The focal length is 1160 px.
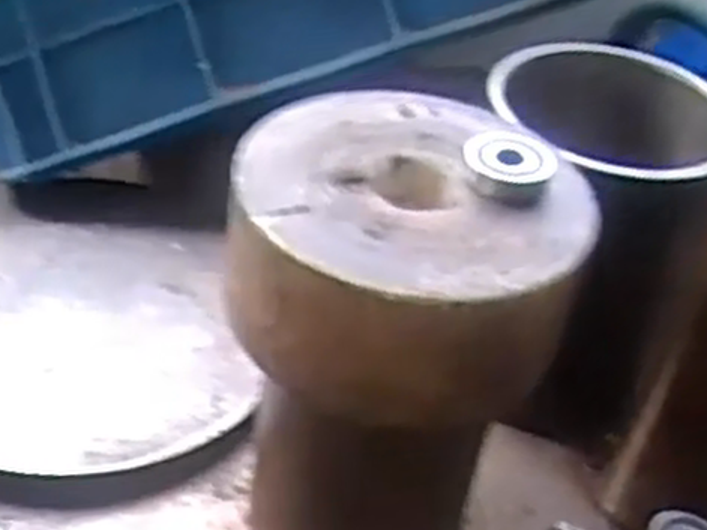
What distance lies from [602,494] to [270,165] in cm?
29.9

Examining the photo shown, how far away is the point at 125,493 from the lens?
604 millimetres

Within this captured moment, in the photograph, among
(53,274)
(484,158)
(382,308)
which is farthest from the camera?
(53,274)

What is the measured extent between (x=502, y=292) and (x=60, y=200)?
0.425 meters

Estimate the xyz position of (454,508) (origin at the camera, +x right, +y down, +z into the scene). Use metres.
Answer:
(0.051, 0.125, 0.599)

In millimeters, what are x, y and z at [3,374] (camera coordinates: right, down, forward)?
(-198, 62, 640)

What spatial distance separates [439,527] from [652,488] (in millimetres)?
119

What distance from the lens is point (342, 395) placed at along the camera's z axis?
0.471 metres

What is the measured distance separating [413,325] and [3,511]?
0.269 meters

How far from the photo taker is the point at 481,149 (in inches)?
19.38

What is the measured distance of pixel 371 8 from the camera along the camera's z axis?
2.407 feet

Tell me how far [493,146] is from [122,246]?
32.1 cm

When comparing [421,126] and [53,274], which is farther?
[53,274]

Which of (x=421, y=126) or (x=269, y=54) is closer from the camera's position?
(x=421, y=126)

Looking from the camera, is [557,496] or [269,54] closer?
[557,496]

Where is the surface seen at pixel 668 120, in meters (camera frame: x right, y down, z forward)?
(0.177, -0.081, 0.676)

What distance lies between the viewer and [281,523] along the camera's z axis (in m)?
0.592

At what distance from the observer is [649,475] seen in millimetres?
627

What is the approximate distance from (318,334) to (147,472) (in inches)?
8.22

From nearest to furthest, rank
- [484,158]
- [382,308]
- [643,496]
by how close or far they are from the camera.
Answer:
[382,308], [484,158], [643,496]

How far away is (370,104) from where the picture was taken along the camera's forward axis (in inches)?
20.95

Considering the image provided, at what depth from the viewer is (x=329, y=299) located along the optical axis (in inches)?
17.02

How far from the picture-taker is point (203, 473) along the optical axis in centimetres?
62.1
